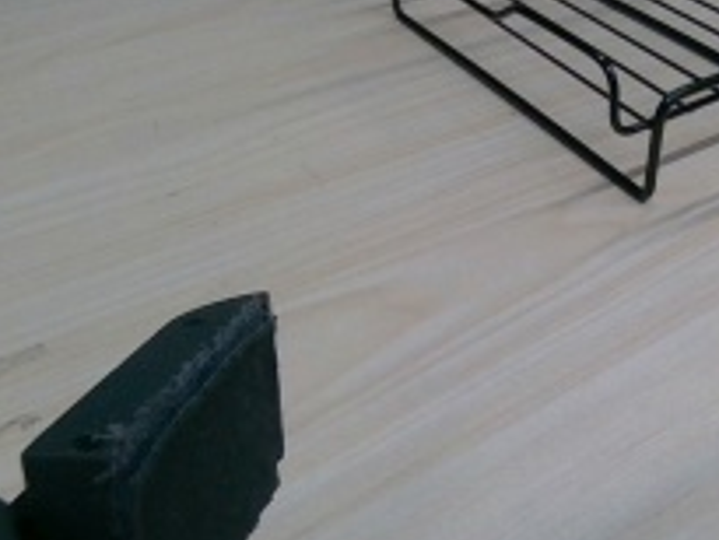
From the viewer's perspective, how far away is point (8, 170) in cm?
33.0

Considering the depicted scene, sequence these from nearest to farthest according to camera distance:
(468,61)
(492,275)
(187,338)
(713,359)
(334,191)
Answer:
(187,338), (713,359), (492,275), (334,191), (468,61)

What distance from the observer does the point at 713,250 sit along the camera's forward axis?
24.8cm

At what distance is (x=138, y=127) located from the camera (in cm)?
34.6

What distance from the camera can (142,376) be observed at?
80 millimetres

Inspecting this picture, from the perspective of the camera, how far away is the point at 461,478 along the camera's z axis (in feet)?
0.647

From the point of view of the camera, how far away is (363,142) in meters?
0.320

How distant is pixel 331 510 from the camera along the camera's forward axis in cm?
19.7

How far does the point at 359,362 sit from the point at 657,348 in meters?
0.091

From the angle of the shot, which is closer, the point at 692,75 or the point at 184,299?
the point at 184,299

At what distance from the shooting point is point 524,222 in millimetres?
271

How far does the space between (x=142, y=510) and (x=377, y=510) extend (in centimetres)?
13.3

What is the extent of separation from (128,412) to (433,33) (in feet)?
1.136

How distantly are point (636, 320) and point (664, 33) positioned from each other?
0.206m

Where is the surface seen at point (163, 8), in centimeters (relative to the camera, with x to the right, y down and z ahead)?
(-10.1, -13.9, 43.5)

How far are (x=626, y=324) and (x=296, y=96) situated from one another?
191 mm

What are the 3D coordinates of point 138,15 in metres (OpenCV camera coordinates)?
(-0.112, -0.133, 0.430)

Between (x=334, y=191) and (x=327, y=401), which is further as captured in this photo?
(x=334, y=191)

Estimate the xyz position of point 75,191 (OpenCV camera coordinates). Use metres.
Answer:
(-0.104, -0.030, 0.315)

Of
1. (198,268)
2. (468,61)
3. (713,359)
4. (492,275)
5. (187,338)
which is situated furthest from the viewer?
(468,61)

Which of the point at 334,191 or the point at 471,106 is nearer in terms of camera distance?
the point at 334,191

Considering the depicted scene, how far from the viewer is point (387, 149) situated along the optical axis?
1.035 feet

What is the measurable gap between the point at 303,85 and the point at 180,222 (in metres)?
0.101
